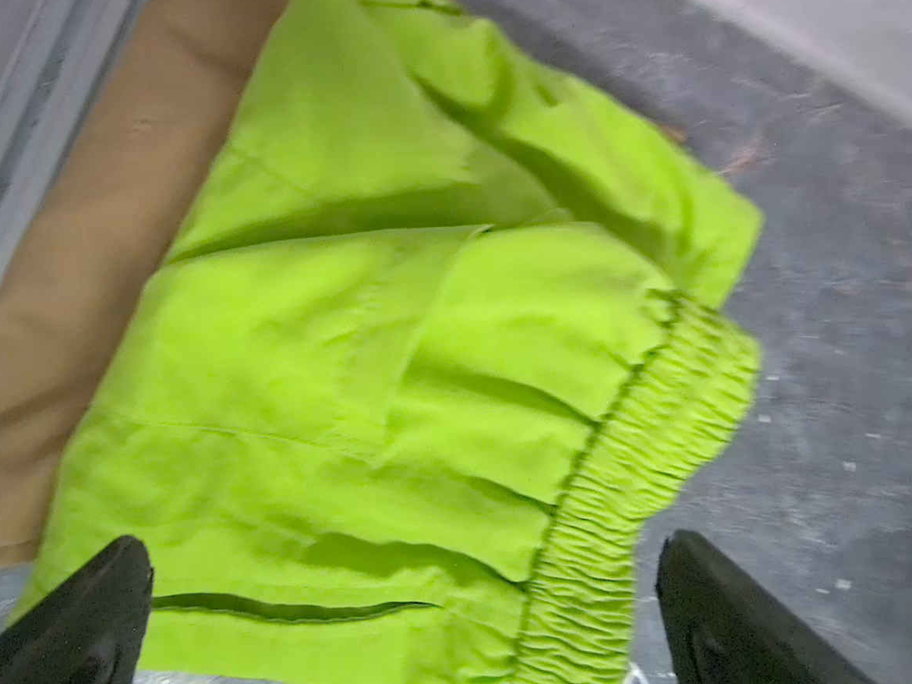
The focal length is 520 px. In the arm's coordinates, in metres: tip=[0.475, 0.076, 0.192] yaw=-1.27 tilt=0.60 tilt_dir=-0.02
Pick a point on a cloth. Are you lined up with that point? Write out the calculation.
Cloth: at (435, 368)
Spot straight below the gripper: (340, 445)
Offset right in the picture ≈ 0.038 m
Offset up in the picture ≈ 0.027 m
Picture right, in the arm's axes = (cos(yaw), sin(yaw)) = (cos(-1.27), sin(-1.27)) = (0.296, -0.955)
Picture up, in the arm's axes = (-sin(yaw), cos(yaw)) = (0.955, 0.296)
Move = offset right × picture right + offset up × picture up = 0.038 × (0.296, -0.955) + 0.027 × (0.955, 0.296) = (0.037, -0.028) m
New position = tip + move = (0.475, 0.076) + (0.037, -0.028) = (0.512, 0.048) m
Distance to move = √(0.037² + (-0.028)²) = 0.046 m
Lined up (within 0.02 m)? 0.046 ≥ 0.02, so no
